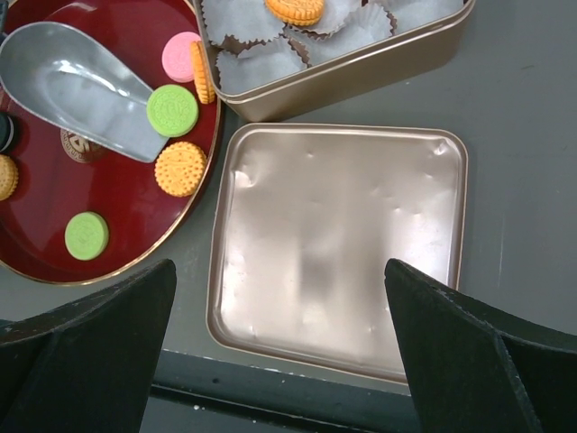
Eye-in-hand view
In this photo, which edge of the gold emblem at x=83, y=151 faces toward the pink cookie at x=177, y=62: left or right?
Options: left | right
right
Which way should the gold emblem at x=83, y=151 slide to reach the nearer side edge of the photo, right or left?
Options: right | left
left
If the gripper shifted slightly right, as seen from its camera, would its distance to the pink cookie at x=177, y=62 become smaller or larger?
Options: larger | smaller
larger
